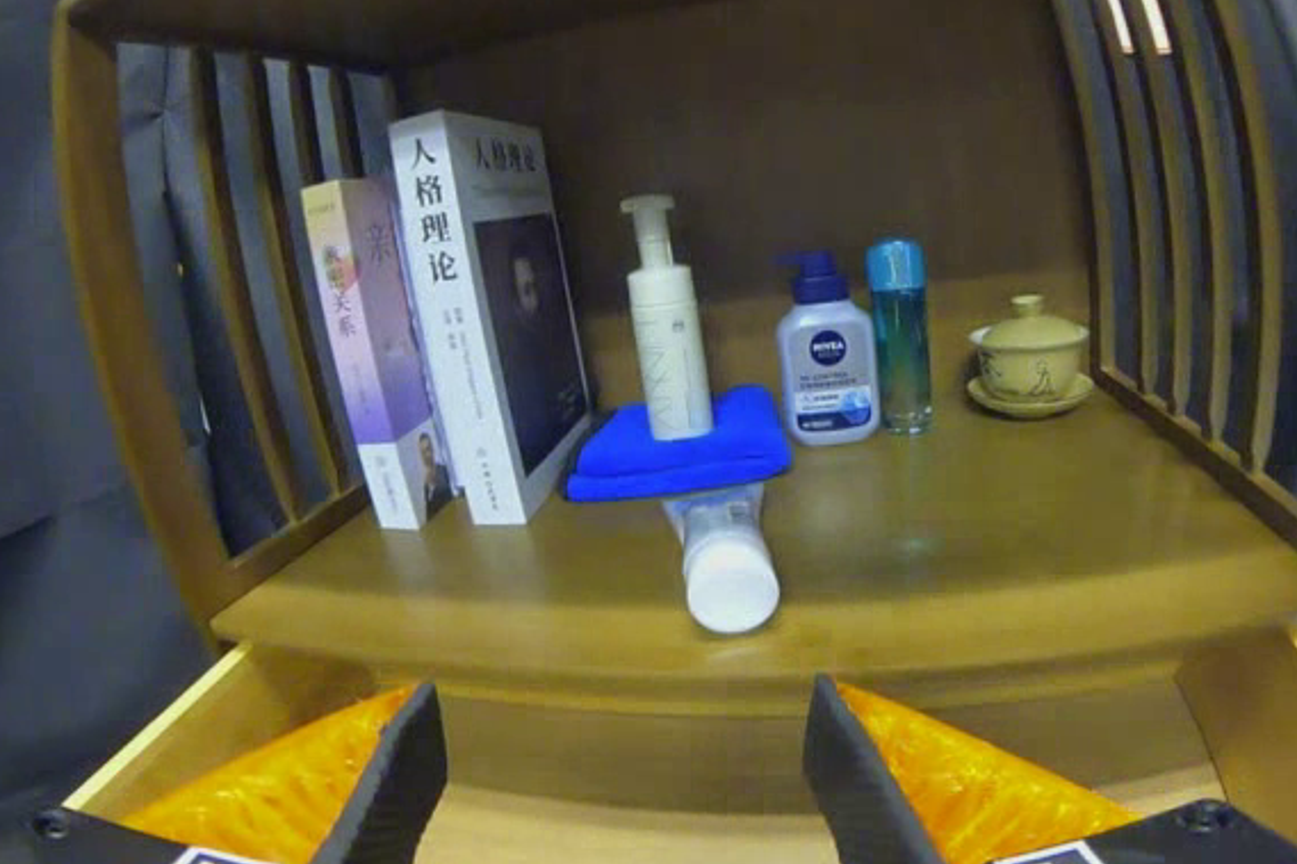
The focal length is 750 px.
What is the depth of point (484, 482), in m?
0.425
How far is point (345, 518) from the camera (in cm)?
45.9
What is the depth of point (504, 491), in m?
0.424
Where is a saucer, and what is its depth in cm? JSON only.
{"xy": [1033, 409], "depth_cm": 44.4}
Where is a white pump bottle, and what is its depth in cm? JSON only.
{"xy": [666, 318], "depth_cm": 47.8}
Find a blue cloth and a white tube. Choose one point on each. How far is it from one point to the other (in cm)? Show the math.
Blue cloth: pixel (680, 457), depth ≈ 44.5 cm
White tube: pixel (726, 561), depth ≈ 27.7 cm
Offset across the image ≈ 3.4 cm
Depth offset = 44.5 − 27.7 = 16.8 cm
Distance = √(offset across the image² + depth offset²) = √(3.4² + 16.8²) = 17.1 cm
